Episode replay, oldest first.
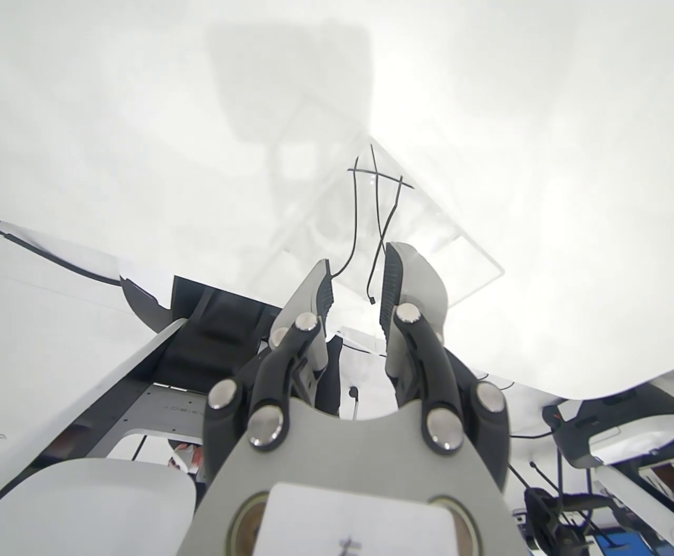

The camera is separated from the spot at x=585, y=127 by 11.9 centimeters.
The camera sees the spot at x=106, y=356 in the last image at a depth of 128.3 centimeters.
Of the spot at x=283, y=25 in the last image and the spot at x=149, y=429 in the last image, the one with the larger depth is the spot at x=149, y=429 in the last image.
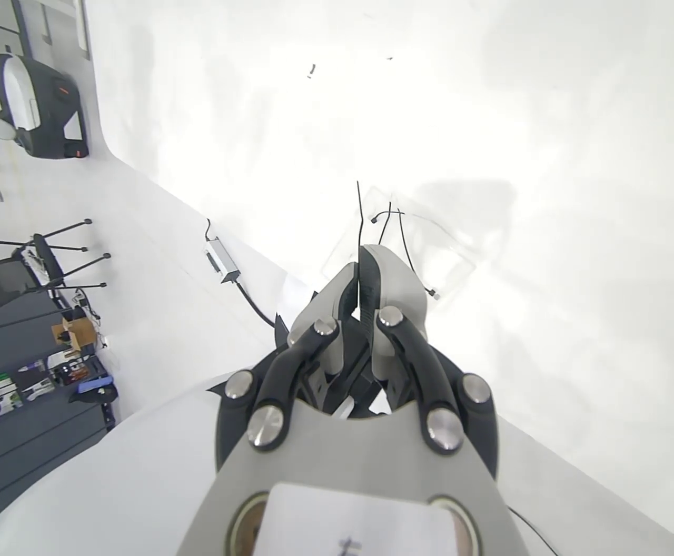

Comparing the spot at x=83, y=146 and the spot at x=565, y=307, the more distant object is the spot at x=83, y=146.
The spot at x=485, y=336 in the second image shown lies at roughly 20.0 centimeters from the camera.
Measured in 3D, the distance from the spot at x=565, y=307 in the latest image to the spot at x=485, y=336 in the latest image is 6.0 centimeters.
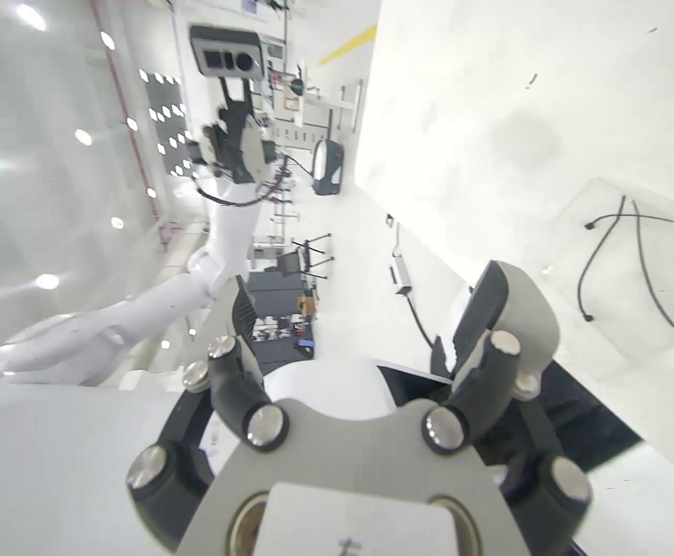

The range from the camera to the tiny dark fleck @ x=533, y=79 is 22.0 centimeters.
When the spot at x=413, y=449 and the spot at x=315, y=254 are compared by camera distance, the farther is the spot at x=315, y=254.
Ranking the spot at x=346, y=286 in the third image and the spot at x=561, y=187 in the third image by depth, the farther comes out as the spot at x=346, y=286 in the third image.
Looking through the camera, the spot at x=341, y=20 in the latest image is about 287.9 centimeters away.
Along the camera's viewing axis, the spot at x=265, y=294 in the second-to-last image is 136.4 centimeters out.
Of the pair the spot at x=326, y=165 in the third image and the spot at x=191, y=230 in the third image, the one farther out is the spot at x=191, y=230 in the third image.
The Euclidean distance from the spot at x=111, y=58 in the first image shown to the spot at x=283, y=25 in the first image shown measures 7.8 centimeters.
